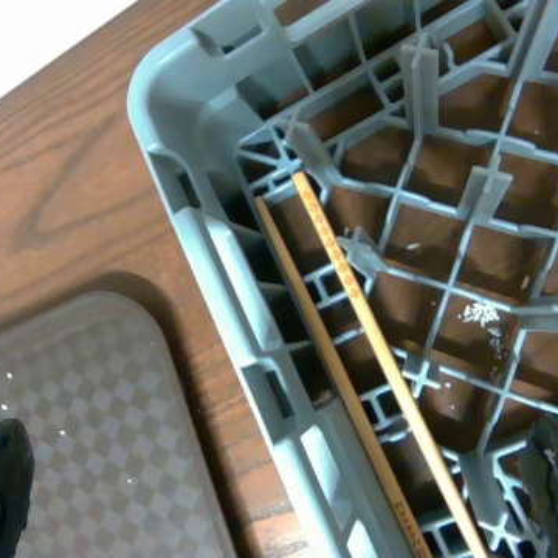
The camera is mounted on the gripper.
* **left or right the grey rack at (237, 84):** left
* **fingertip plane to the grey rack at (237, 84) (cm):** 19
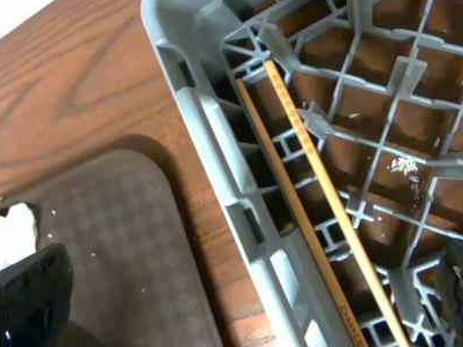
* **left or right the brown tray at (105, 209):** left
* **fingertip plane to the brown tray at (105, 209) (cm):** 19
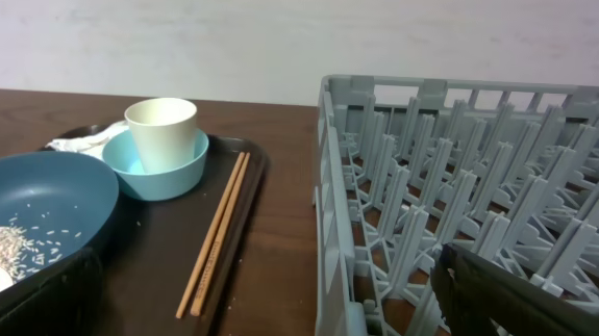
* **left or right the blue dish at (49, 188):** left
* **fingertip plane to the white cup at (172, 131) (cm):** 25
